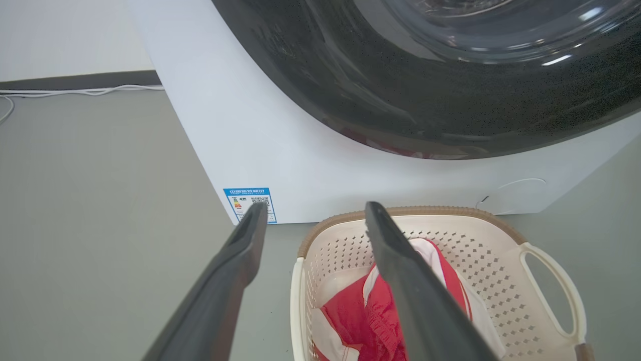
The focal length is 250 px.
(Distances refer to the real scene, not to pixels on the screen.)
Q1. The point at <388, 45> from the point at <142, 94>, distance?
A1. 74.7 cm or so.

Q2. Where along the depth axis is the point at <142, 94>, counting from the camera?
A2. 67.0 cm.

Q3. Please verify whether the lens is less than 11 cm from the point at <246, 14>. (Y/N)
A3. N

